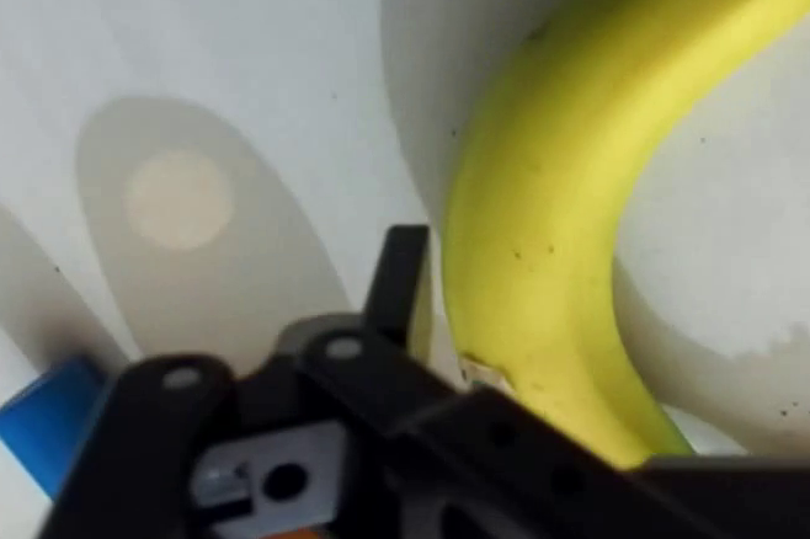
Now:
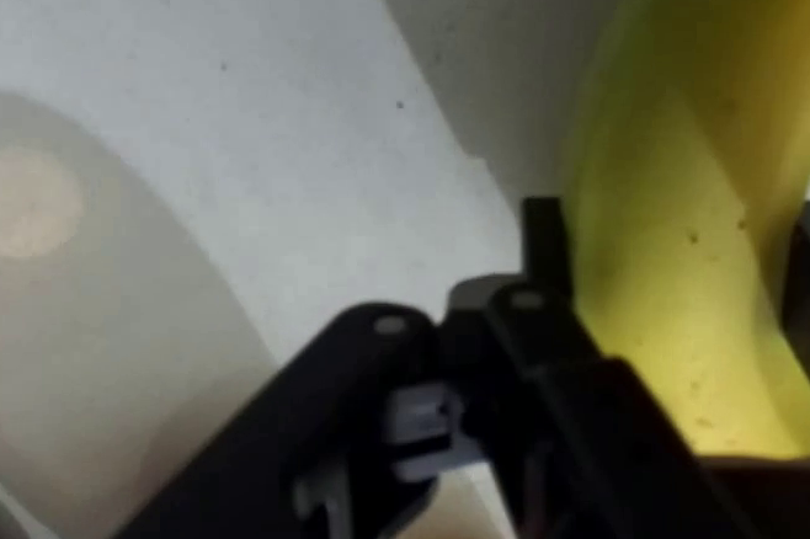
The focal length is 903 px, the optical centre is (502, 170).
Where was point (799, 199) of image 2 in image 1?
moved
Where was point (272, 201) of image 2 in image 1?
[360, 194]
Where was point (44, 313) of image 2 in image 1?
[200, 261]
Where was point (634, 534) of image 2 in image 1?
on the gripper
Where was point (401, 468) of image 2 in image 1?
on the gripper
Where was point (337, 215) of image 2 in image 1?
[405, 209]
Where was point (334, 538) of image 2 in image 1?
on the gripper
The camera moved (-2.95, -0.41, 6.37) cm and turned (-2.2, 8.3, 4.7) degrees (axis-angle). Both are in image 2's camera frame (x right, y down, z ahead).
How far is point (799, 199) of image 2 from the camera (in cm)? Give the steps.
Match in image 1: it moved, so can't triangulate
Estimated depth ≈ 14.5 cm
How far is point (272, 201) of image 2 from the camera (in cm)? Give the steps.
Match in image 1: (360, 194)
Lens distortion: small
Without the rotation = (360, 194) rotated by (2.2, -8.3, -4.7) degrees = (223, 177)
Parallax in x = 223 − 272 = -49 px
Pixels from centre = 223 − 502 = -279 px
Depth = (focal length × move right − pixels from centre × move ahead) ÷ parallax = (903 × (-2.95) − (-279) × 6.37) ÷ (-49) = (-2663.85 − (-1777.23)) ÷ (-49) = -886.62 ÷ (-49) = 18.1 cm
